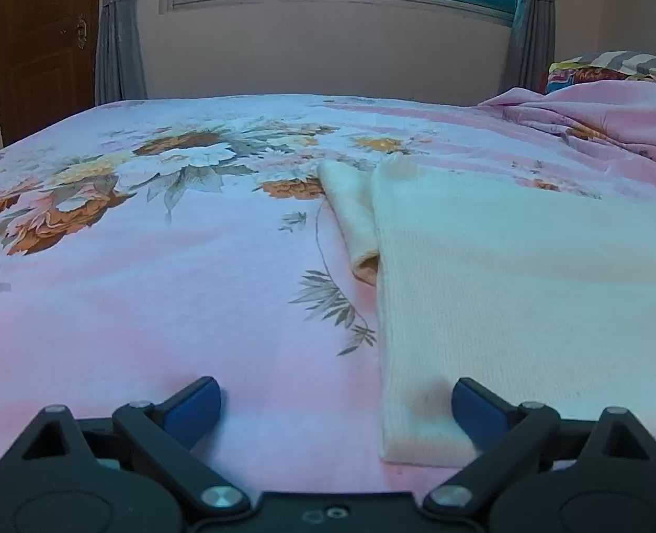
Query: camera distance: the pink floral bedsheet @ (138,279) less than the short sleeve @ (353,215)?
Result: yes
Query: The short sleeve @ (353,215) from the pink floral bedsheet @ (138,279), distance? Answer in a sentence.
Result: The estimated distance from the pink floral bedsheet @ (138,279) to the short sleeve @ (353,215) is 13.5 centimetres.
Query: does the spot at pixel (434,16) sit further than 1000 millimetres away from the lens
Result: yes
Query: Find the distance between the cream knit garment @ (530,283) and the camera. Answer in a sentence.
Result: Measured from the camera, the cream knit garment @ (530,283) is 19.5 centimetres away.
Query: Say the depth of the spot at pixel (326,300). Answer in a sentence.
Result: The spot at pixel (326,300) is at a depth of 17.7 centimetres.
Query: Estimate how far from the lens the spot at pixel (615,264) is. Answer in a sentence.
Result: The z-distance from the camera to the spot at pixel (615,264) is 22.0 centimetres.
